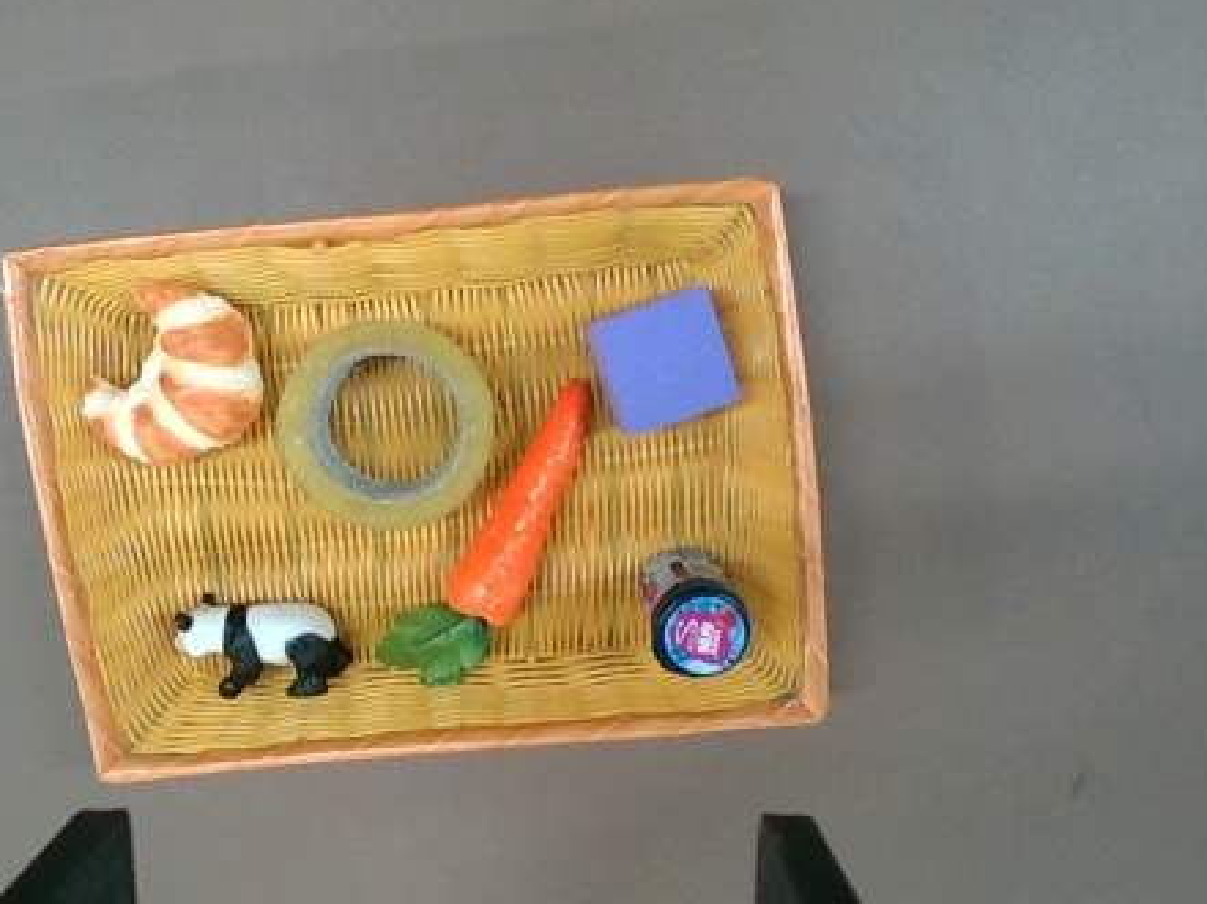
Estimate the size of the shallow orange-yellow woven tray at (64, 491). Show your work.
Actual span: about 39.7 cm
Edge pixels: (44, 519), (813, 447)
Span in pixels = sqrt((813 - 44)^2 + (519 - 447)^2) = 772 px
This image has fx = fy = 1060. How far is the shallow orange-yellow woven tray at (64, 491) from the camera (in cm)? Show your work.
Distance = focal length * actual span / span in pixels = 1060 * 39.7 / 772 = 54.5 cm
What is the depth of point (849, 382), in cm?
60.1
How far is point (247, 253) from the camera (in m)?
0.539
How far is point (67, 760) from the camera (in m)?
0.634
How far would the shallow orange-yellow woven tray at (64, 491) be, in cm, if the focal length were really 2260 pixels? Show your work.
Distance = focal length * actual span / span in pixels = 2260 * 39.7 / 772 = 116.2 cm
